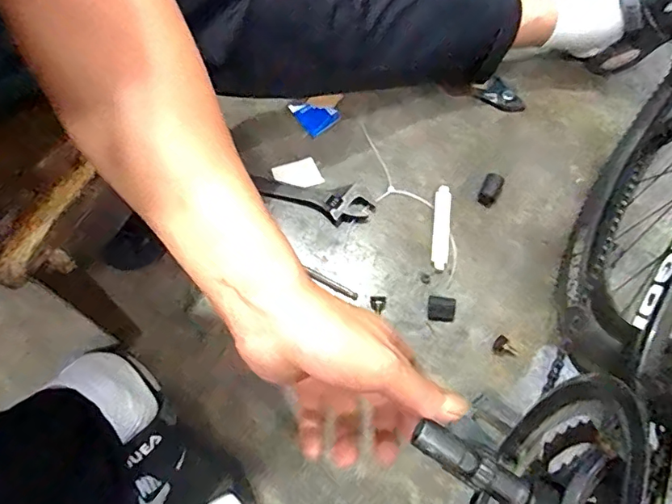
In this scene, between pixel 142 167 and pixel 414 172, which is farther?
pixel 414 172

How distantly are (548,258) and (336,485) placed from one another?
0.392 metres

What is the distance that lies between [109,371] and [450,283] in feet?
1.375

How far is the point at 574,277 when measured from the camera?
1.921 ft

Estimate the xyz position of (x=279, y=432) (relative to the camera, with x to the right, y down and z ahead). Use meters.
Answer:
(-0.066, 0.214, 0.608)

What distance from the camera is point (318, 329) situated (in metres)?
0.293

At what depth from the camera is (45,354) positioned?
653 mm

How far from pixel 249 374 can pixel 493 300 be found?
0.326 m

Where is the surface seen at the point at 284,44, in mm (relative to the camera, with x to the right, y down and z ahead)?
(-57, -233, 575)

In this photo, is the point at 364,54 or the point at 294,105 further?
the point at 294,105

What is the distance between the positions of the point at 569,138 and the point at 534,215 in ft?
0.510

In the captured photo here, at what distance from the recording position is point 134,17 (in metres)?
0.279

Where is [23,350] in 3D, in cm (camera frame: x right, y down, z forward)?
(-39.0, 12.4, 64.7)

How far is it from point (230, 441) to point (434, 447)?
0.365 m

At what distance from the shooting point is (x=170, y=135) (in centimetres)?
28.8

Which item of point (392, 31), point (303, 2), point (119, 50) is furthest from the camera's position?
point (392, 31)

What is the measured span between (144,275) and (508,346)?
1.563ft

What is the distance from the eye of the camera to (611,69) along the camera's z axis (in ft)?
2.517

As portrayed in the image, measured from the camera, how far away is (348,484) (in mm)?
581

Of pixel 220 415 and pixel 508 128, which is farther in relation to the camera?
pixel 508 128

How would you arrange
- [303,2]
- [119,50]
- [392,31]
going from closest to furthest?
1. [119,50]
2. [303,2]
3. [392,31]

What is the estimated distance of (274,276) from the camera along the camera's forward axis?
0.295m

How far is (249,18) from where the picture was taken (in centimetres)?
54.8
